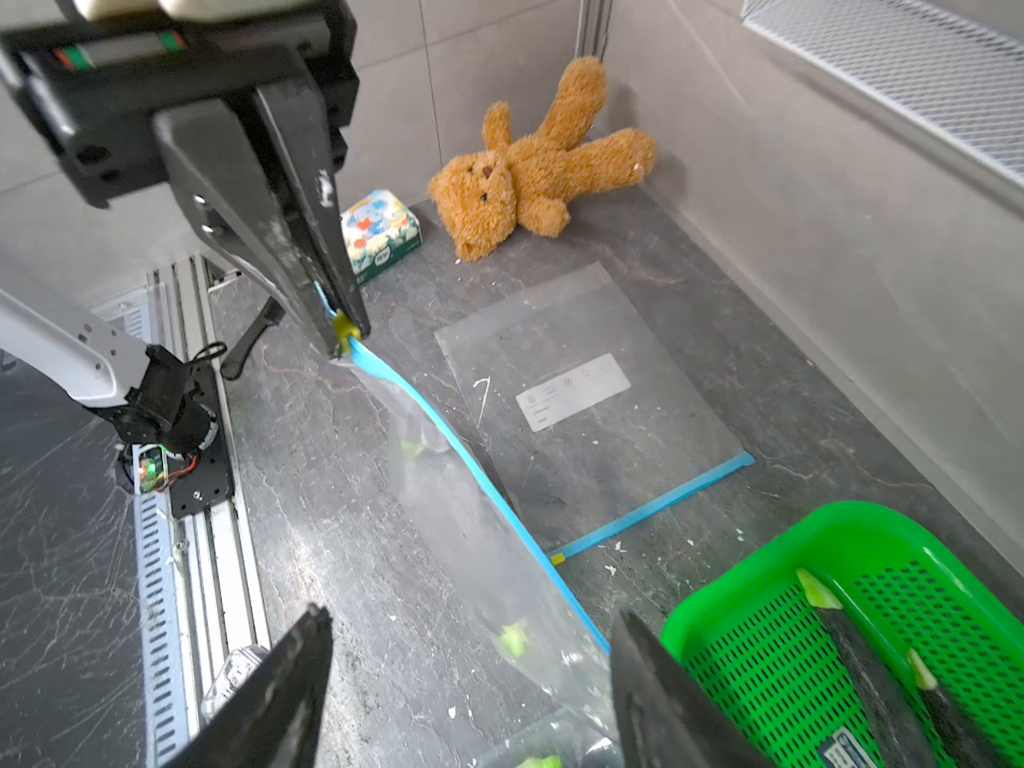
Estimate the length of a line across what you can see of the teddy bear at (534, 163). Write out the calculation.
True size ≈ 21.0 cm
Edge pixels: (495, 104), (570, 219)
Apparent size = √((570 − 495)² + (219 − 104)²) = 137 px
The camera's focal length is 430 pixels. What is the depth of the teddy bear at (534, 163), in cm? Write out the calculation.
Depth = focal length × true size / apparent size = 430 × 21.0 / 137 = 65.9 cm
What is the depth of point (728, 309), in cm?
58.3
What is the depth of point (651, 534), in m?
0.46
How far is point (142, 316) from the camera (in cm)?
65.7
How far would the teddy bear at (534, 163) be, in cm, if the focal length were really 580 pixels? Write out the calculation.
Depth = focal length × true size / apparent size = 580 × 21.0 / 137 = 88.9 cm
